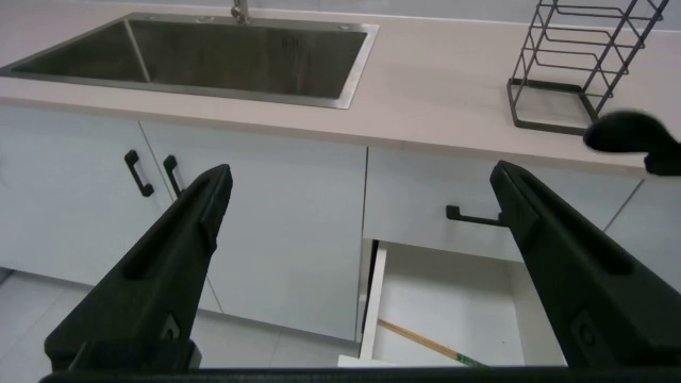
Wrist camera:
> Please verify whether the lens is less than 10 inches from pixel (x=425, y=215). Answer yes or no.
No
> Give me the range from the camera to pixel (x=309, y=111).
21.5 inches
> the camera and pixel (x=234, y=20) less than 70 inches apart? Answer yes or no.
Yes
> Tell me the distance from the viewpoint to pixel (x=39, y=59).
28.5 inches
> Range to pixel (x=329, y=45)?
33.4 inches
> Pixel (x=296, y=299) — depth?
33.5 inches
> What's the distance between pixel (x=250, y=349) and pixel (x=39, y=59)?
33.7 inches
